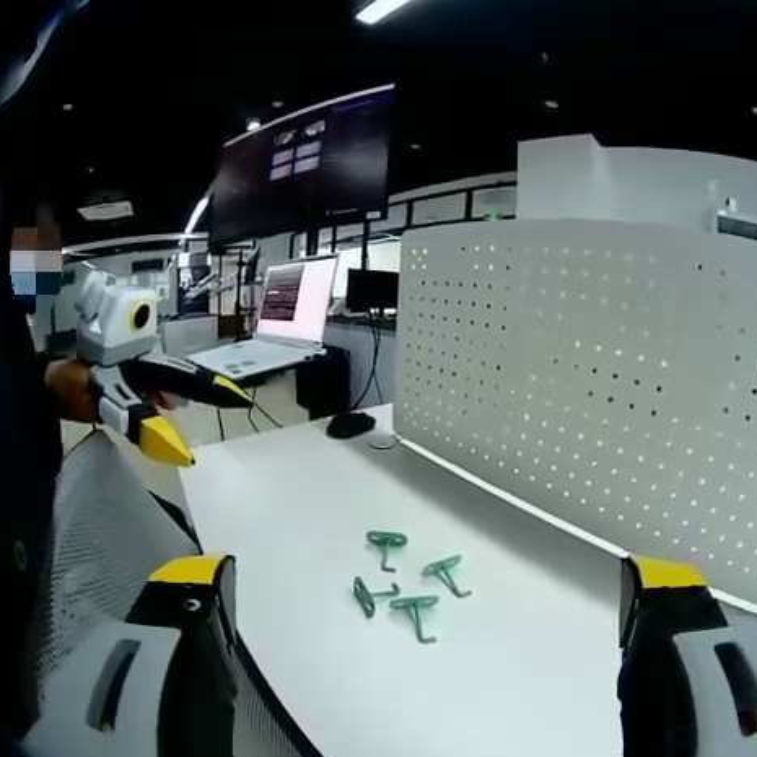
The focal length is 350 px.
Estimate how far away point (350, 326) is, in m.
2.732
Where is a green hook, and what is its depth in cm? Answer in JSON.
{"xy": [440, 568], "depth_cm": 31.6}
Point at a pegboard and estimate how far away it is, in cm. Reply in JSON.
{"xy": [682, 391], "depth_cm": 26.8}
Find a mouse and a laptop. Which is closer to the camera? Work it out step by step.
Mouse: at (349, 424), depth ≈ 66.2 cm
Laptop: at (295, 297), depth ≈ 86.1 cm
Compare the depths: 66.2 < 86.1
Answer: mouse
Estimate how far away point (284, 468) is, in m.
0.503
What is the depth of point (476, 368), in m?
0.469
